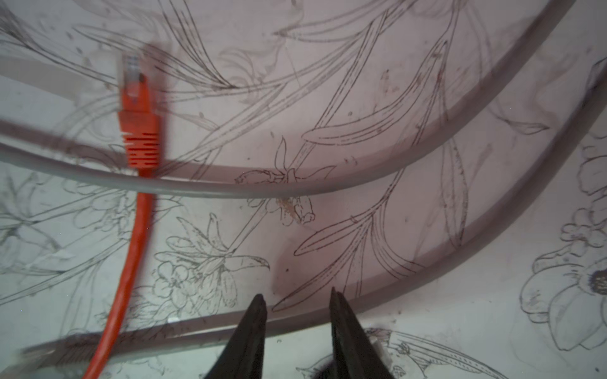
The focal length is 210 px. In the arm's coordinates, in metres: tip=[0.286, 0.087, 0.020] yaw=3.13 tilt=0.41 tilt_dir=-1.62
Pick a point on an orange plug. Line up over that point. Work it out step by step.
Orange plug: pixel (137, 124)
Going straight down, the gripper lands at: (295, 290)
Error right in the picture ≈ -0.065 m
Error up in the picture ≈ 0.073 m
Picture right, in the arm's axes = (cos(yaw), sin(yaw)) = (cos(3.13), sin(3.13)) = (-1.000, 0.012)
Picture up, in the arm's axes = (-sin(yaw), cos(yaw)) = (-0.012, -1.000)
Move = error right * picture right + error up * picture up = -0.065 * (-1.000, 0.012) + 0.073 * (-0.012, -1.000) = (0.064, -0.074) m
Goal = tip + move = (0.286, 0.087) + (0.064, -0.074) = (0.350, 0.013) m
Distance to move = sqrt(0.064^2 + (-0.074)^2) = 0.098 m
Lined up before the move (within 0.02 m)? 0.098 >= 0.02, so no
